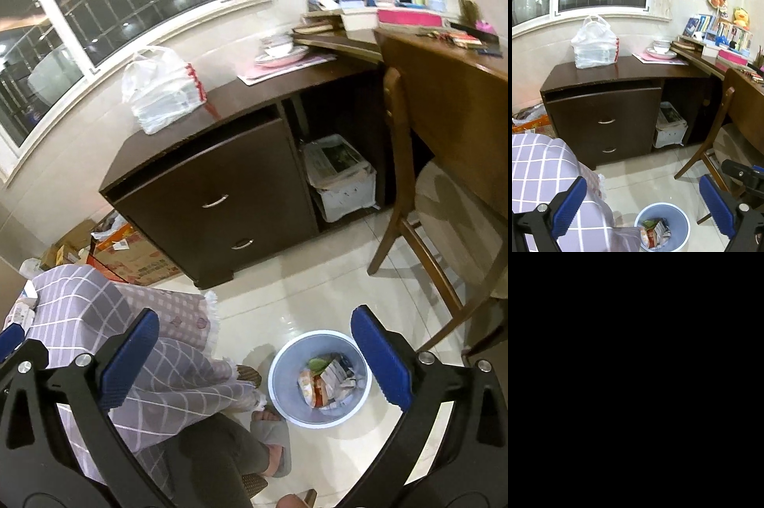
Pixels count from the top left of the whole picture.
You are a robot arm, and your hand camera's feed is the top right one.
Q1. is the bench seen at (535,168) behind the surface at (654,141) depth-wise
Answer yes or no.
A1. no

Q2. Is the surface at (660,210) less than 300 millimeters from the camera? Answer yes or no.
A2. no

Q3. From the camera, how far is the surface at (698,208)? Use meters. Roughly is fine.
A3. 0.79

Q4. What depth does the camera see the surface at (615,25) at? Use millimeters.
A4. 785

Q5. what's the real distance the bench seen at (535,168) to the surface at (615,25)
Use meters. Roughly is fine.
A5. 0.94

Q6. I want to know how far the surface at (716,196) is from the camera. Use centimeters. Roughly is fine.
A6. 7

